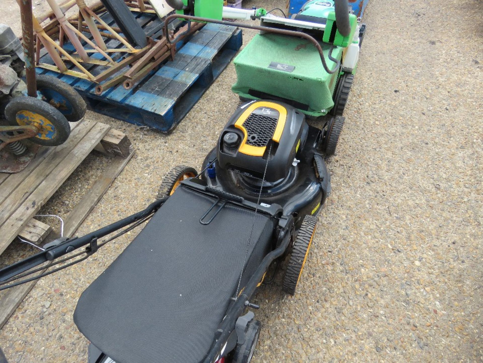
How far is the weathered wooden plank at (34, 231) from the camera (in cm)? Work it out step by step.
Edge pixels: (42, 222), (27, 240)
Physical size ≈ 15.3 cm
Size in the image = √((42 − 27)² + (240 − 222)²) = 23 px
Focal length ≈ 310 px
Depth = focal length × physical size ÷ size in the image = 310 × 15.3 ÷ 23 = 206.2 cm
